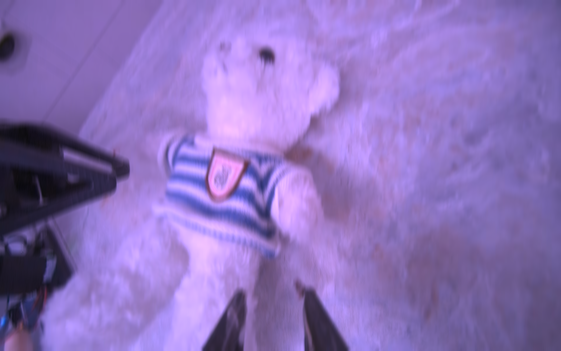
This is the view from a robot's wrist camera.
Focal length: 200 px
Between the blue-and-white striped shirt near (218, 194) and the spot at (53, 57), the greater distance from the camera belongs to the spot at (53, 57).
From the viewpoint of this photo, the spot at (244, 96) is 6.7 in away.
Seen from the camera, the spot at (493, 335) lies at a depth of 5.3 in.
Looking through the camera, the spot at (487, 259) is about 5.8 in away.
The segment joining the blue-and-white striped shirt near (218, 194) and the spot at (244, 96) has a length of 3.3 in.
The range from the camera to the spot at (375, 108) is 8.4 in.
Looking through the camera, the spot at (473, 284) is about 5.8 in away.
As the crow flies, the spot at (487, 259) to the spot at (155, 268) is 10.2 in.
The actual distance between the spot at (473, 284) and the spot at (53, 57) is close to 31.9 in.
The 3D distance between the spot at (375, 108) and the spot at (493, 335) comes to 7.7 in.
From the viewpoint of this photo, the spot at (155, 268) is 6.4 in away.
